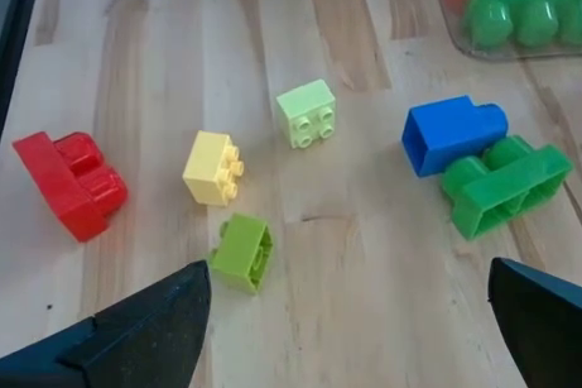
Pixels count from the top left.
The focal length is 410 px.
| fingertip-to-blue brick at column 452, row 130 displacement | right 3 in, up 1 in, forward 6 in |
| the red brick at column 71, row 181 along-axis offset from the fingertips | 5 in |
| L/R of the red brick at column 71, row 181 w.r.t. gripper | left |
